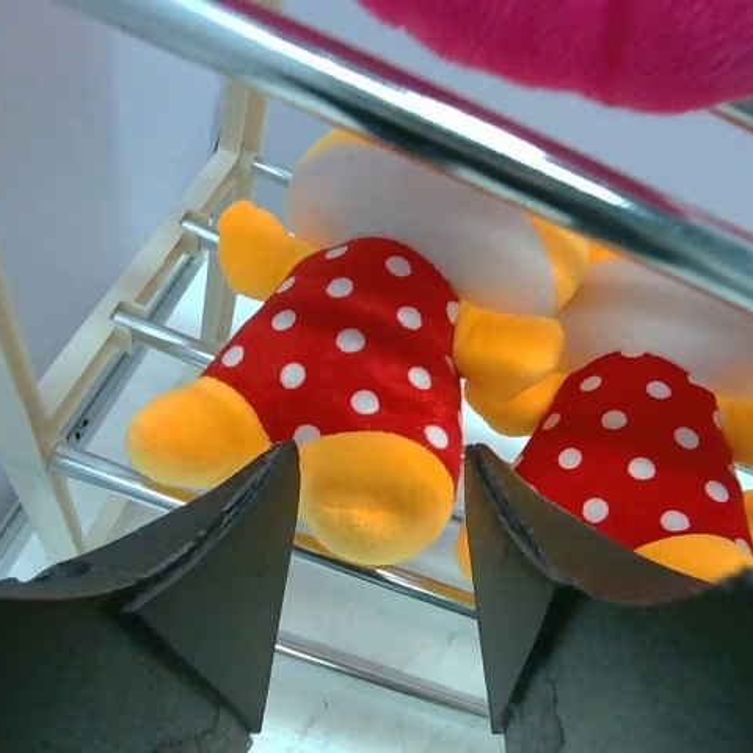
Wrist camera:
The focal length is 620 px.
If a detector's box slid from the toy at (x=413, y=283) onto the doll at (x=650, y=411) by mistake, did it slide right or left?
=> right
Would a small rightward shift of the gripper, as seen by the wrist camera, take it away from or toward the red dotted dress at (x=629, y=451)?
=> toward
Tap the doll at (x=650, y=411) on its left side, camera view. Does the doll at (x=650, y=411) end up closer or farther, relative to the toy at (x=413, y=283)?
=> farther
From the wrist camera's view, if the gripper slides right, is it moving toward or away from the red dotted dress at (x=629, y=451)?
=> toward
